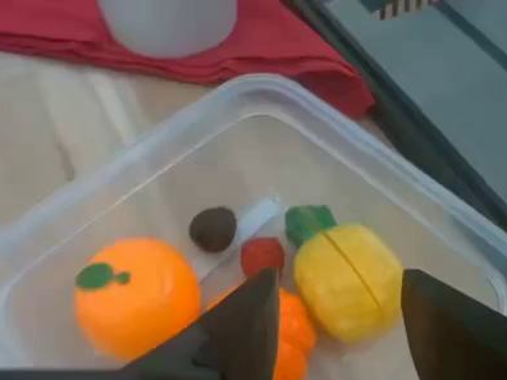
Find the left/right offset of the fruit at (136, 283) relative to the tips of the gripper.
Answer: 7.6 centimetres to the left
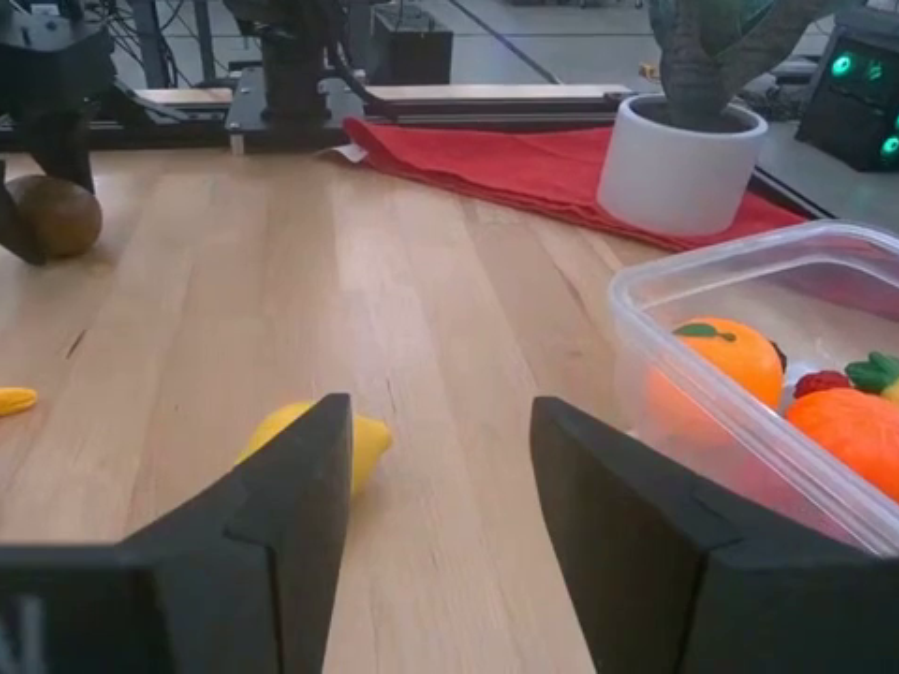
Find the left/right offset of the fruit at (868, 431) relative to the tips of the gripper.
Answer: 17.5 centimetres to the right
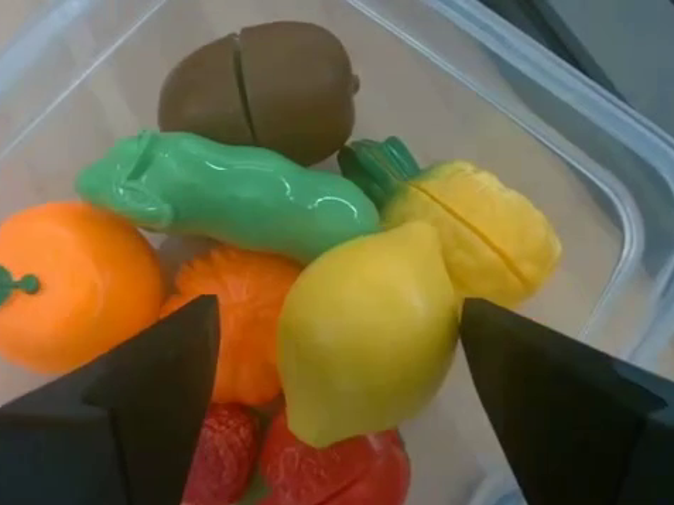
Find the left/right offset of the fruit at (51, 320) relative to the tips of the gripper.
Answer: 7.5 centimetres to the left
